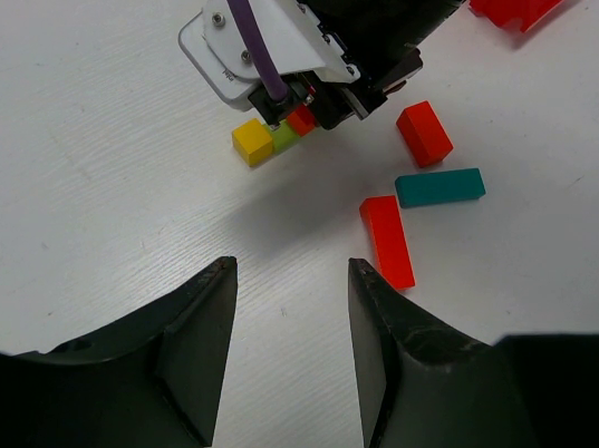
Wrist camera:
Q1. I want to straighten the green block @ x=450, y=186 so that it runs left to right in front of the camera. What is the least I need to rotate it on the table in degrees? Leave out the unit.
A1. 9

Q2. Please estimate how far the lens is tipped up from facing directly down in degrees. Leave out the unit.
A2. 17

